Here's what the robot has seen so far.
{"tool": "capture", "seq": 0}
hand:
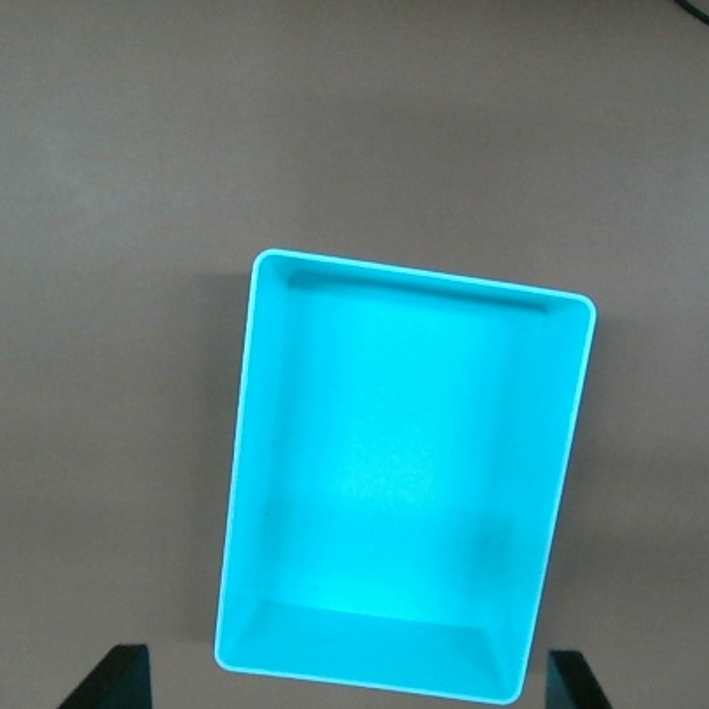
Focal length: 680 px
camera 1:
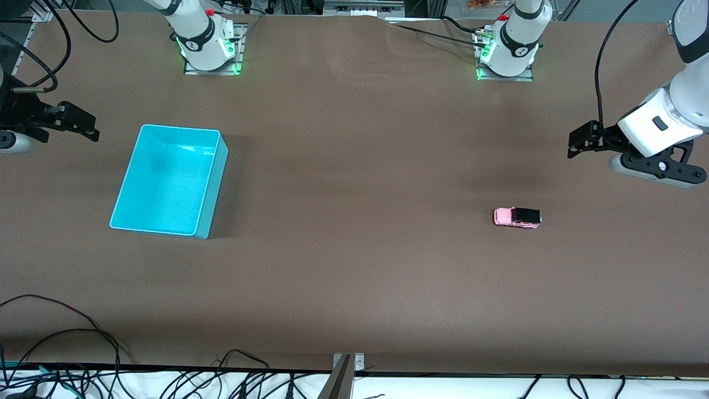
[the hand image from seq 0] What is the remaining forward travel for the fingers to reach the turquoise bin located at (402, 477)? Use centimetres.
41.8 cm
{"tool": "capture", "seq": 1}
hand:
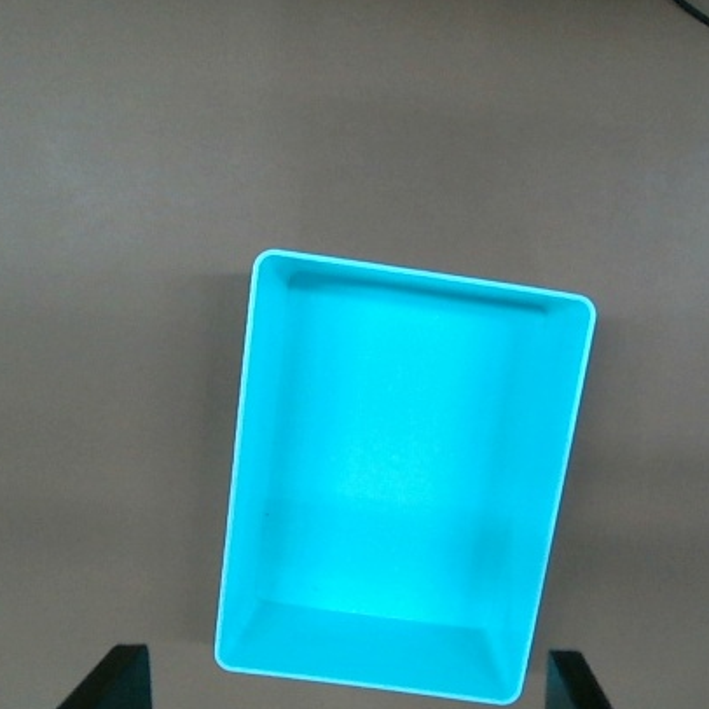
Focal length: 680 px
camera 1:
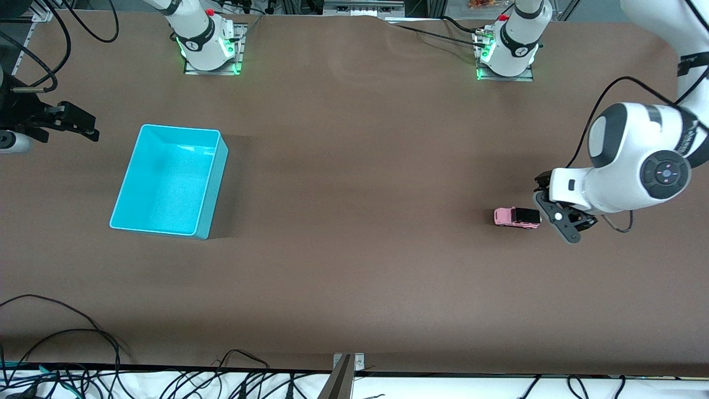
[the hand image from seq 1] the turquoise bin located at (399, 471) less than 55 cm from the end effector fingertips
yes
